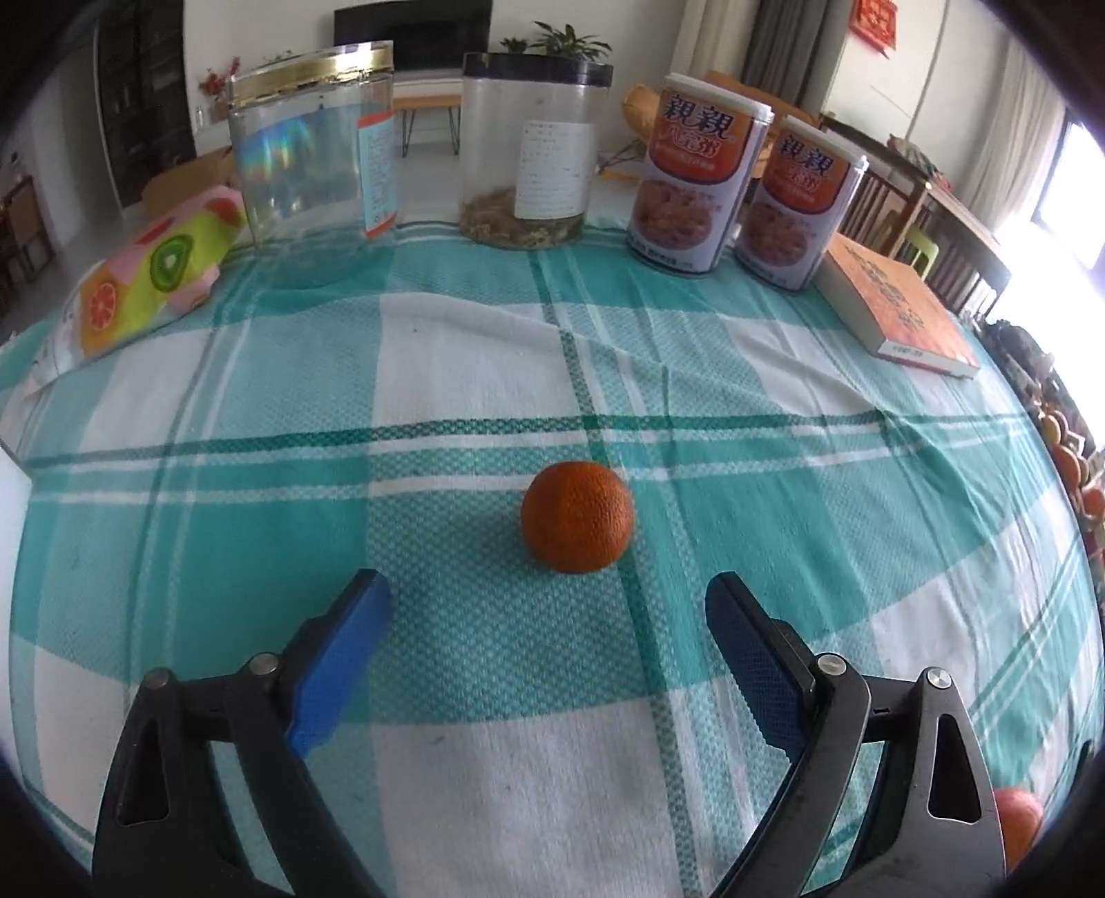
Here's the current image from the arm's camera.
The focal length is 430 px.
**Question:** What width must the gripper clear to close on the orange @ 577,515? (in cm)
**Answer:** ~3.1 cm

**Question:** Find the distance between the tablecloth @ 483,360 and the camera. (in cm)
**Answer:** ~16.9 cm

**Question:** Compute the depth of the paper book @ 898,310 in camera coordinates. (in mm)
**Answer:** ~237 mm

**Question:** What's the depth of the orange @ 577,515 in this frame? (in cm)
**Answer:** ~11.0 cm

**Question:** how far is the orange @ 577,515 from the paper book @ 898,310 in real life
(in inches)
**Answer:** ~12.9 in

